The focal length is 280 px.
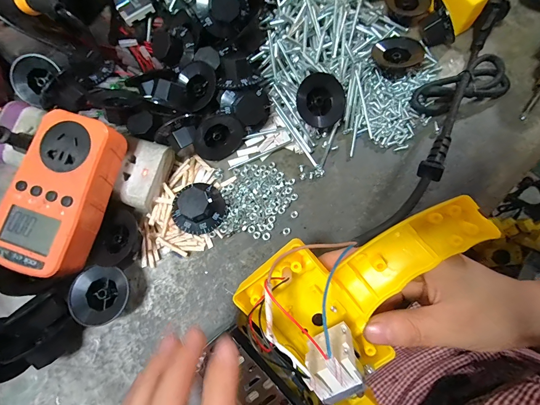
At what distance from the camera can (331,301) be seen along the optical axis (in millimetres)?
205

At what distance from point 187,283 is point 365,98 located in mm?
251

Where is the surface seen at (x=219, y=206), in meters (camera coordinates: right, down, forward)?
(-0.047, 0.004, 0.264)

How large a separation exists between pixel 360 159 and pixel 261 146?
0.100m

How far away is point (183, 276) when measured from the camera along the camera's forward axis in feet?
0.845

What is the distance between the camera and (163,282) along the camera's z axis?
10.10 inches

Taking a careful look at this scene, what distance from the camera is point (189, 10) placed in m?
0.268

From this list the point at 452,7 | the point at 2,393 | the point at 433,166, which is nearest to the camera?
the point at 433,166

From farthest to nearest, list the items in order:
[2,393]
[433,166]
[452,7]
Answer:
[452,7]
[2,393]
[433,166]

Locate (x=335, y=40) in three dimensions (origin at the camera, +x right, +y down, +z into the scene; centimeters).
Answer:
(6.8, -16.8, 29.3)

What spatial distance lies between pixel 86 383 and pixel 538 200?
149.2cm

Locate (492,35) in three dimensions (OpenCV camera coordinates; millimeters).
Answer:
(244, -184, 309)

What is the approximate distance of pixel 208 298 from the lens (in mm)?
251

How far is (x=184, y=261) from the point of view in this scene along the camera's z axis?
0.260 metres

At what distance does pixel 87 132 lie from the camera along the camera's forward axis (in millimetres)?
225

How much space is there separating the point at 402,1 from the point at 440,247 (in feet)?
0.951

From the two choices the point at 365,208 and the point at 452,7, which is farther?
the point at 452,7

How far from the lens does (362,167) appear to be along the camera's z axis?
28.0 cm

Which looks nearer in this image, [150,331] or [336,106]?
[150,331]

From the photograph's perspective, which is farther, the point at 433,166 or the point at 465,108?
the point at 465,108

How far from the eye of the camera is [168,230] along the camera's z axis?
0.260 m

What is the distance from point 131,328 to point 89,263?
0.221ft

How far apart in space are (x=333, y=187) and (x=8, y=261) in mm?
275
